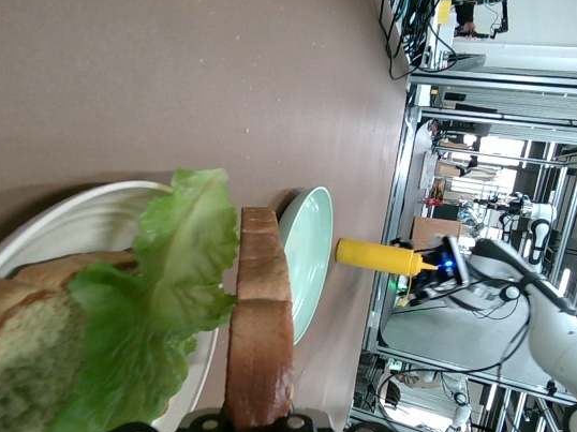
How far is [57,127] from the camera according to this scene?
0.189 metres

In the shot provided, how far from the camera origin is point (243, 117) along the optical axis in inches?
13.93

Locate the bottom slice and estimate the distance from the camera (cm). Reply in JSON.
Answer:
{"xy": [5, 380], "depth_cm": 15.1}

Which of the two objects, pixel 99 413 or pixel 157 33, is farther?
pixel 157 33

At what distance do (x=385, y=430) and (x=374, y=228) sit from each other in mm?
1115

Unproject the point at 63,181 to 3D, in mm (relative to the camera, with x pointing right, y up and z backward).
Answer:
(-107, 16, -197)

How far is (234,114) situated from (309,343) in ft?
1.623

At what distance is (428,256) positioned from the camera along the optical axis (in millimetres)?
769

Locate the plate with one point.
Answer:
(71, 213)

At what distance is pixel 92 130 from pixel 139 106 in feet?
0.120

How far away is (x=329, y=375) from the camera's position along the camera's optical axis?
3.158 feet

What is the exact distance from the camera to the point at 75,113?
0.197 metres

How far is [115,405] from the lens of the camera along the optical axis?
7.90 inches

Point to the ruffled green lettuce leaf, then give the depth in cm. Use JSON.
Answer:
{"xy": [150, 327], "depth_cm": 21.6}

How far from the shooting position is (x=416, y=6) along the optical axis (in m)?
1.038

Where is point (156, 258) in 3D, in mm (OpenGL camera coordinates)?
(-69, -22, -215)

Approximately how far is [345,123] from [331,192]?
11.4 centimetres

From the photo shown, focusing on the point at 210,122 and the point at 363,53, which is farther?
the point at 363,53

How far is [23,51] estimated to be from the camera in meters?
0.170

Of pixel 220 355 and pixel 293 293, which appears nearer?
pixel 220 355
